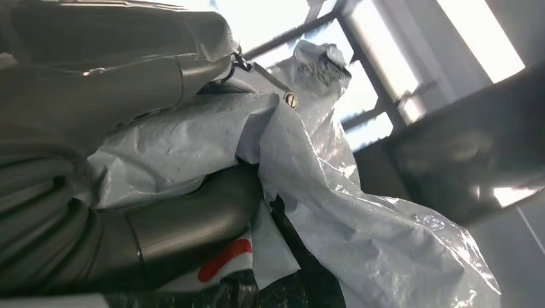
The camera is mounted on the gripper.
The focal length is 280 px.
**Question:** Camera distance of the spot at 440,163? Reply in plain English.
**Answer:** 13.6 inches from the camera.

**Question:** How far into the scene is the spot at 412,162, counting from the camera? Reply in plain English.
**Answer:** The camera is 13.7 inches from the spot at 412,162.

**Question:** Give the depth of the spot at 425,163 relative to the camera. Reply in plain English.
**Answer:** 13.6 inches from the camera.

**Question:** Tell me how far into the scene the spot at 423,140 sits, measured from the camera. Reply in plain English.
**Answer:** About 13.7 inches from the camera.

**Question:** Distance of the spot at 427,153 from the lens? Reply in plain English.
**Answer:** Looks like 13.7 inches.

